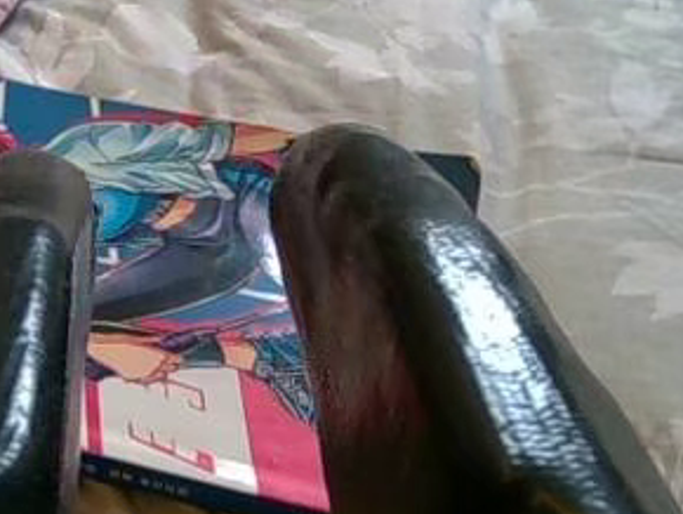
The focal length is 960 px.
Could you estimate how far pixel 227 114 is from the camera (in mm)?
379

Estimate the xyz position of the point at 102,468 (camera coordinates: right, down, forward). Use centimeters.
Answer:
(-6.6, 5.8, 24.8)

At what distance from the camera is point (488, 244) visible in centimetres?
7.7

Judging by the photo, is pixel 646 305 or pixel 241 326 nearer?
pixel 241 326

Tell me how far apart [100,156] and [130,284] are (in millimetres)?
62

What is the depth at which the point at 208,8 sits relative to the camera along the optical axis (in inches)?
16.91

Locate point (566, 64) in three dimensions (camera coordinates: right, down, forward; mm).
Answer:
(96, -84, 439)

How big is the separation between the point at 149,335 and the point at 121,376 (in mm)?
17

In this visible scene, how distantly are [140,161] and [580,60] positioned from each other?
0.216 meters

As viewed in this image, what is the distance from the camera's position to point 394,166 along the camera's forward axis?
84 mm

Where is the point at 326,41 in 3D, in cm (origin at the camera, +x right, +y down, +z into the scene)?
(-0.9, -9.5, 42.3)

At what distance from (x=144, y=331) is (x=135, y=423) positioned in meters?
0.033

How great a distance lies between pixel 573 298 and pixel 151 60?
195mm

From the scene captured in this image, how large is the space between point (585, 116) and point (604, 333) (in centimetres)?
11.9

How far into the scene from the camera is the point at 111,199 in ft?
1.034

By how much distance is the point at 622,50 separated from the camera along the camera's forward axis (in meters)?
0.453

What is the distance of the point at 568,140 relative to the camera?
400mm

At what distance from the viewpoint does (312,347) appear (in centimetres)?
9.7

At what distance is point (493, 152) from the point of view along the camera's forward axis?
38.7 cm
